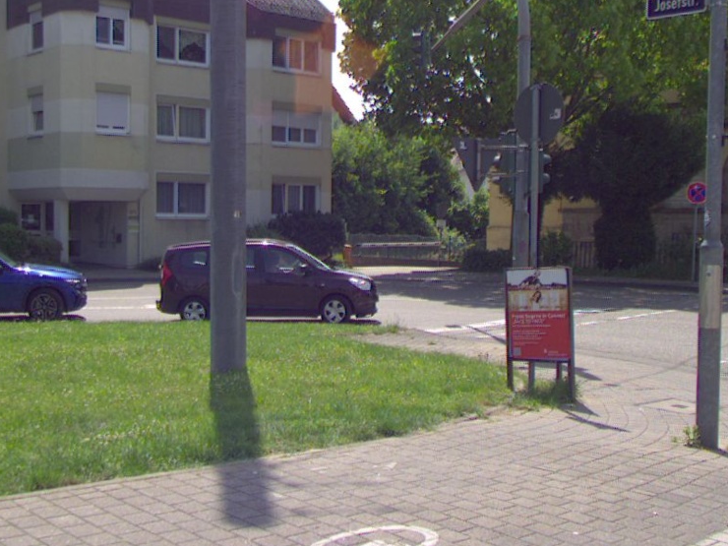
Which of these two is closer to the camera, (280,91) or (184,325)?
(184,325)

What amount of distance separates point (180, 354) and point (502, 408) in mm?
4999

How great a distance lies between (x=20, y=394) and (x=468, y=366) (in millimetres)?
4943

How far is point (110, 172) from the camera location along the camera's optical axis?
31.6 metres

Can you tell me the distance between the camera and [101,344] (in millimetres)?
12994

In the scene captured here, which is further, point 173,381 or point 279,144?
point 279,144

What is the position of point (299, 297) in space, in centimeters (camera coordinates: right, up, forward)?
(-130, -46, 1899)

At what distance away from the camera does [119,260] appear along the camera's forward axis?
3408 centimetres

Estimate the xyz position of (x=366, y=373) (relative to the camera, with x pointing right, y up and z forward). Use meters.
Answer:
(0.00, -0.98, 10.09)

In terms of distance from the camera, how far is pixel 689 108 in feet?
125

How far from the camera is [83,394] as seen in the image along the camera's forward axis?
867 centimetres

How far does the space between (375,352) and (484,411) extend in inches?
173

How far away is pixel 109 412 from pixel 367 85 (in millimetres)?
24163

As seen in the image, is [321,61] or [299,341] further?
[321,61]

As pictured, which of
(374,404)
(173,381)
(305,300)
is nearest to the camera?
(374,404)

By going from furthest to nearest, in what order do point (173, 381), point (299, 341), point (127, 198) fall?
point (127, 198)
point (299, 341)
point (173, 381)

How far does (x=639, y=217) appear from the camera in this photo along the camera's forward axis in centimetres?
3206

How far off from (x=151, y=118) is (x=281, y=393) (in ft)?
88.8

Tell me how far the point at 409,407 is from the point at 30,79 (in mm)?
28334

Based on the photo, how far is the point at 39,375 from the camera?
9787 millimetres

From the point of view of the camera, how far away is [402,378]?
32.0 ft

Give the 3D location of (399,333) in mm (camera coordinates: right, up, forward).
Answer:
(546, -946, 16219)

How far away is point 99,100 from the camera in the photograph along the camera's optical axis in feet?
103
